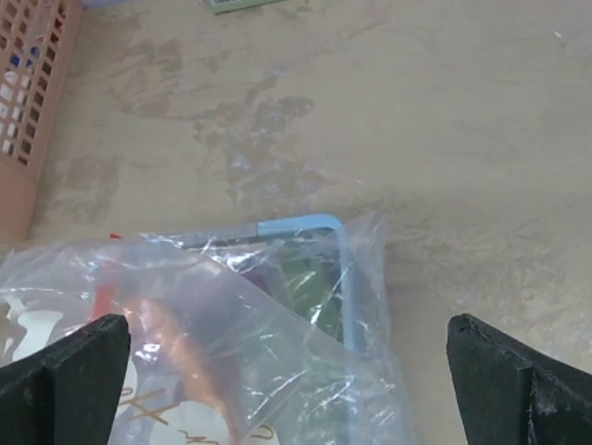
The range from the camera to the spot at (522,30) is 0.481 meters.
The spot at (391,110) sits 0.493 meters from the camera.
The spot at (391,190) and the spot at (522,30) sit about 0.181 meters from each other.
Seen from the camera, the spot at (212,40) lies at a depth of 0.600 meters.
Checking the spot at (204,61) against the spot at (390,145), the one with less depth is the spot at (390,145).
Going straight from the spot at (391,110) to the spot at (390,145) covers 0.035 meters.
In camera coordinates, the spot at (391,190) has a depth of 0.462 meters.
